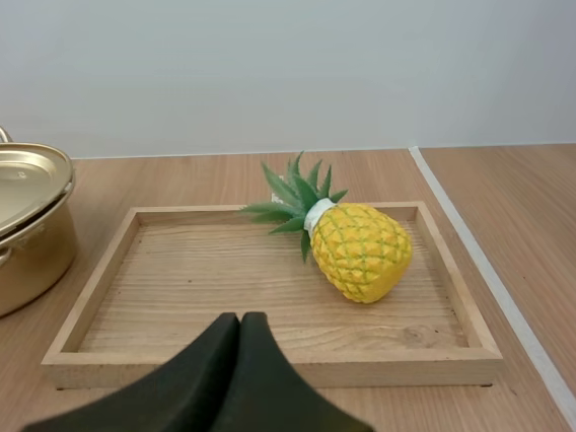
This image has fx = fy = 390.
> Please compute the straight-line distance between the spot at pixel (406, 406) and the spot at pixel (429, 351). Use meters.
0.033 meters
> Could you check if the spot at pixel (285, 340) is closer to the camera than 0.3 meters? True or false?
true
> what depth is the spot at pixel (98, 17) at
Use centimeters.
39.2 centimeters
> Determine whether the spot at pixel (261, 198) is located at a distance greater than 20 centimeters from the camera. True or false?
true
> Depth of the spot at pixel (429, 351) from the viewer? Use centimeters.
22.0 centimeters
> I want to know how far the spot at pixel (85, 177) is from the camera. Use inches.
17.5 inches
